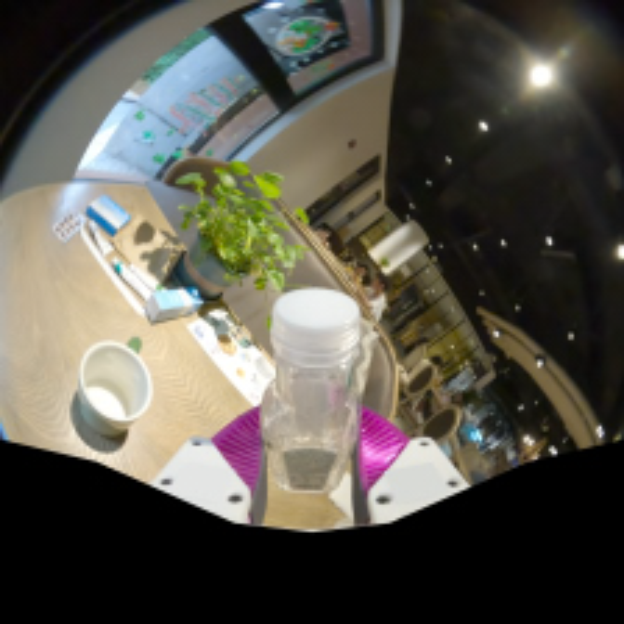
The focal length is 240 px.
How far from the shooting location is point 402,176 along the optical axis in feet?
13.49

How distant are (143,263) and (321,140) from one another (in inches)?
83.23

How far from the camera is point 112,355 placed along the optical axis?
0.19 meters

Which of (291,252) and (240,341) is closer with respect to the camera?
(291,252)

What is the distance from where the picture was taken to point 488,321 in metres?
4.71

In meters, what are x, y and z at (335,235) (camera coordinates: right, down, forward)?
(0.375, -1.221, 3.791)

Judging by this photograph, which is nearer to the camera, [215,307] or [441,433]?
[215,307]

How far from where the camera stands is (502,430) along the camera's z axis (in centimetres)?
404.0

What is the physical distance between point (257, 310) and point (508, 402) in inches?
265.26

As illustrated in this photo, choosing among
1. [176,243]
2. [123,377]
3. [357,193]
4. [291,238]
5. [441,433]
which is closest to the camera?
[123,377]

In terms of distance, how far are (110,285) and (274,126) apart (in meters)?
1.68

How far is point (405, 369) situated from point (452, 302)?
3066 millimetres

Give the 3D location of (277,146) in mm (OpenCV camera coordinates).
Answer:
(-272, -1273, 1551)

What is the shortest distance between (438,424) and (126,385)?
2624 mm

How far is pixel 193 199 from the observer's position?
114.8 cm

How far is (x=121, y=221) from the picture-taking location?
0.35 m

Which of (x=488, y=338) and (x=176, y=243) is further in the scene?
(x=488, y=338)

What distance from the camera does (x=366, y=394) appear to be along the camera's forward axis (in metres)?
1.32

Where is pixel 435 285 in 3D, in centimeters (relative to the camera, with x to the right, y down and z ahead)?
(316.9, -65.9, 567.1)

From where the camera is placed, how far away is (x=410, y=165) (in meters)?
3.60

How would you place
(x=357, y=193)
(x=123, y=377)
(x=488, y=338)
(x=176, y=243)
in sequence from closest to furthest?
(x=123, y=377) → (x=176, y=243) → (x=357, y=193) → (x=488, y=338)

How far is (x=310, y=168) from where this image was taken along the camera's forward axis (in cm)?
227.2

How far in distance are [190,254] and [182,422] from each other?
0.33 metres
